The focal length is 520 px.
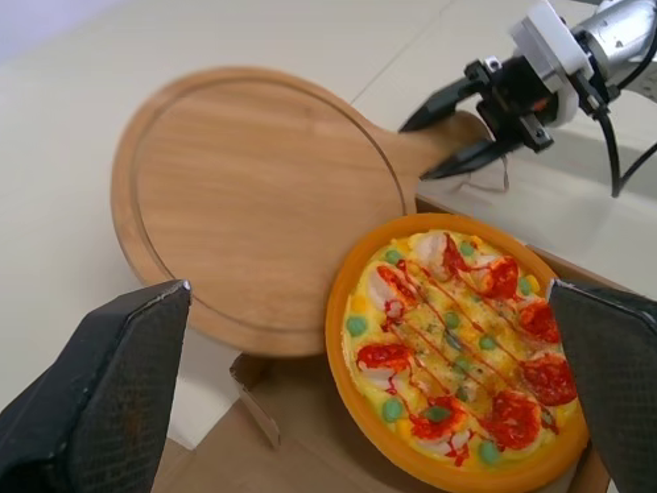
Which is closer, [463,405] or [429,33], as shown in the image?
[463,405]

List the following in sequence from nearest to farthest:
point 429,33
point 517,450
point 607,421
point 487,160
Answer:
point 607,421 < point 517,450 < point 487,160 < point 429,33

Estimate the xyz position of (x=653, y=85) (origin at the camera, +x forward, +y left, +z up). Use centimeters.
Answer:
(37.8, -23.9, 11.9)

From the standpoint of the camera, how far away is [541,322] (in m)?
0.32

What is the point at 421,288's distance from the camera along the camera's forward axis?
1.056 feet

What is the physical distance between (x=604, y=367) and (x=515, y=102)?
31.2cm

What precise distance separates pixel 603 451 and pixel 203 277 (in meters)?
0.23

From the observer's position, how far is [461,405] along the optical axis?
0.936 feet

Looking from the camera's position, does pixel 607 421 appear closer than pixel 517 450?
Yes

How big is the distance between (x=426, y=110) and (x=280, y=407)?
0.771 ft

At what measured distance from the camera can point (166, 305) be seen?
3.45 inches

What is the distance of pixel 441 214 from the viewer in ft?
1.13

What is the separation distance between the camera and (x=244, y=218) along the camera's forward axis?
1.006ft

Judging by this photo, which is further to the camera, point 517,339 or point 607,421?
point 517,339

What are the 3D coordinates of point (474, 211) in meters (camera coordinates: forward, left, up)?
(0.433, -0.121, 0.029)

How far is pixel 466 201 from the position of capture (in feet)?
1.44

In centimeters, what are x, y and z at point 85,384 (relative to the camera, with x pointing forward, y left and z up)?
(6.2, 3.0, -1.7)

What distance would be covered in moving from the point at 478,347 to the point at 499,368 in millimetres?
16

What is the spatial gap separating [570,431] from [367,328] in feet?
0.40

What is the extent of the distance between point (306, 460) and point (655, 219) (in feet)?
1.12

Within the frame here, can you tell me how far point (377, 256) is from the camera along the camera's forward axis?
32.8cm

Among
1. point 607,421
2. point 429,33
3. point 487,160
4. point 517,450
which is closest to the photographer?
point 607,421

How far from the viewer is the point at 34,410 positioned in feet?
0.20
